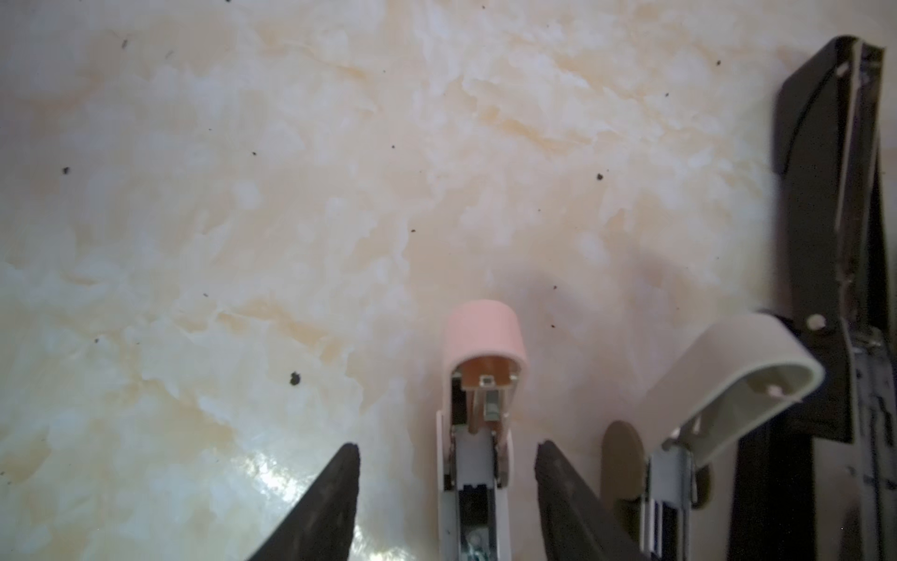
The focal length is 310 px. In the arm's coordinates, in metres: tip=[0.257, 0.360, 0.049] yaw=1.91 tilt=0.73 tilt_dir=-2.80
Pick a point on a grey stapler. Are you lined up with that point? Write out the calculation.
Grey stapler: pixel (728, 384)
Going straight down, the gripper lands at: (442, 446)
Offset right in the picture ≈ 0.077 m
Offset up in the picture ≈ 0.020 m
Picture right, in the arm's axes = (cos(yaw), sin(yaw)) = (cos(1.91), sin(1.91)) = (-0.333, 0.943)
Picture up, in the arm's axes = (-sin(yaw), cos(yaw)) = (-0.943, -0.333)
Move = offset right * picture right + offset up * picture up = 0.077 * (-0.333, 0.943) + 0.020 * (-0.943, -0.333) = (-0.045, 0.066) m
Target = tip + move = (0.257, 0.360) + (-0.045, 0.066) = (0.212, 0.426) m
Length of the move = sqrt((-0.045)^2 + 0.066^2) = 0.080 m
Lined up (within 0.02 m)? 0.080 >= 0.02, so no
